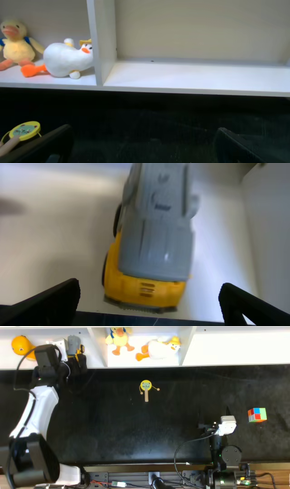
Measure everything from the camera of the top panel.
### Tell me the gap between the fingertips and the rattle at pixel x=22, y=131. Give it in metres.
approx 0.311 m

